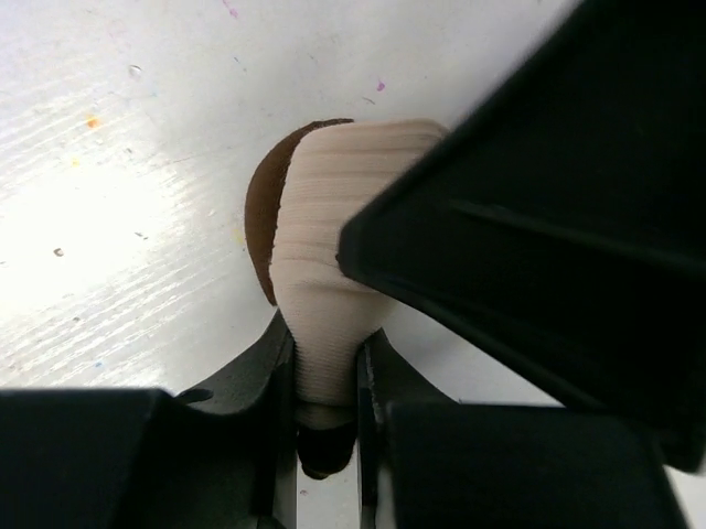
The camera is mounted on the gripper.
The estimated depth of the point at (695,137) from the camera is 2.3 in.
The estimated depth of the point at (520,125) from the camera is 2.9 in.
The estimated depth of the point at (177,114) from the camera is 5.6 in.
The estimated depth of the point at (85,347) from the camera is 5.7 in.
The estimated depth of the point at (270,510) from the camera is 3.0 in.
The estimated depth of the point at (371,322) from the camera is 4.6 in.
